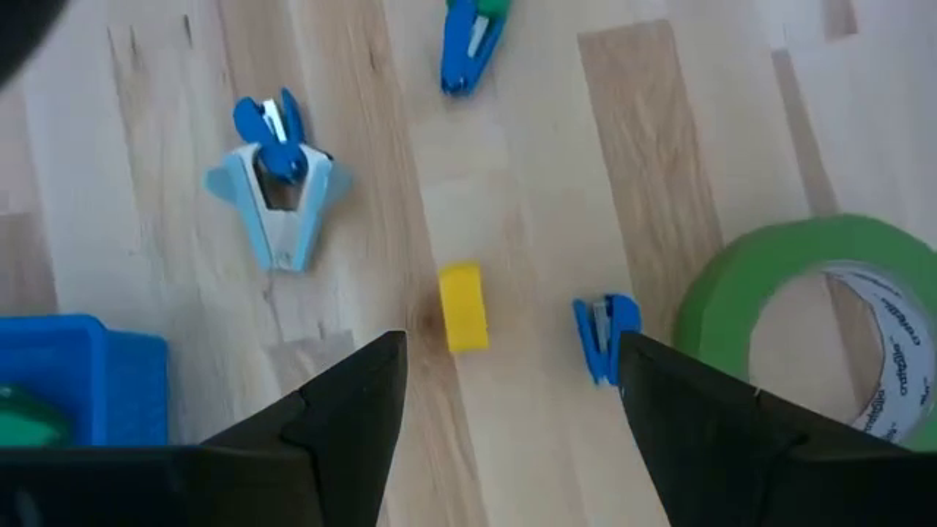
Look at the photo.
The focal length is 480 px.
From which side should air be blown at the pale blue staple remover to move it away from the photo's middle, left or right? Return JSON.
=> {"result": "right"}
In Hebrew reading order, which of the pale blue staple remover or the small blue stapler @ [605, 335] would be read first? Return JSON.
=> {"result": "the small blue stapler"}
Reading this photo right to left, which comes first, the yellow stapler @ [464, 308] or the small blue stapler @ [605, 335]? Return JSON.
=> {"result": "the small blue stapler"}
